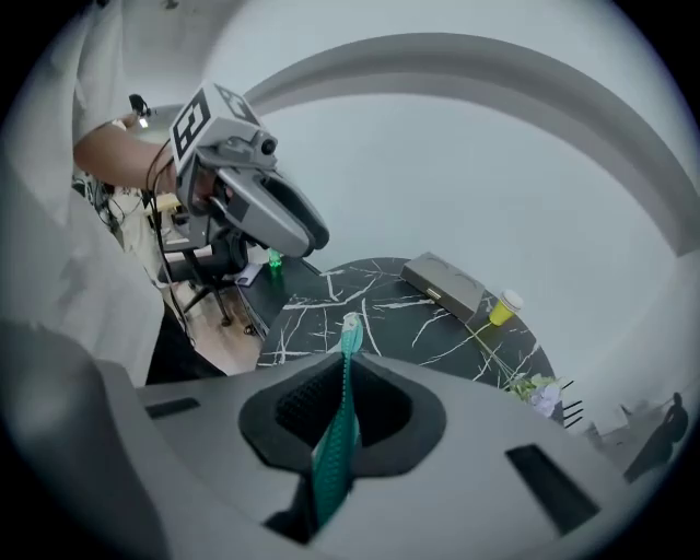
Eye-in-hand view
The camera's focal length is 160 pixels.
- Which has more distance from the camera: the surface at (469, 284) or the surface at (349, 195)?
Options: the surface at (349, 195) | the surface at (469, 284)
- the surface at (349, 195)
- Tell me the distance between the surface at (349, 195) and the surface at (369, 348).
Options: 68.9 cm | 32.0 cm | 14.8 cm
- 68.9 cm
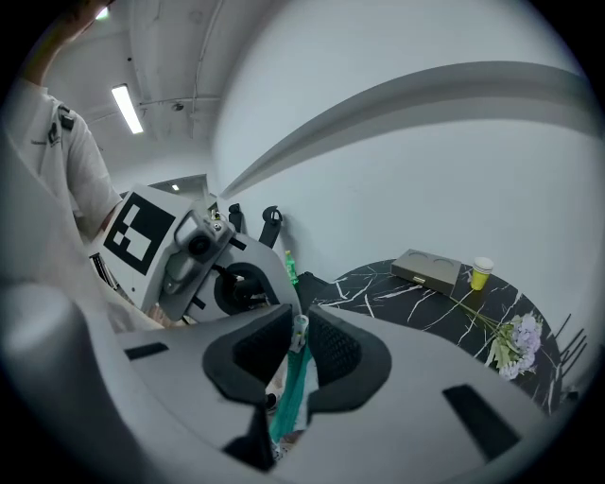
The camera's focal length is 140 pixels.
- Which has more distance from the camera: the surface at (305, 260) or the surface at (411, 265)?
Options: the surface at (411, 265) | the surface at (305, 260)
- the surface at (305, 260)
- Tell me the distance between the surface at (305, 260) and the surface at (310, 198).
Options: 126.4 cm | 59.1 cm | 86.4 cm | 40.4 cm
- 59.1 cm
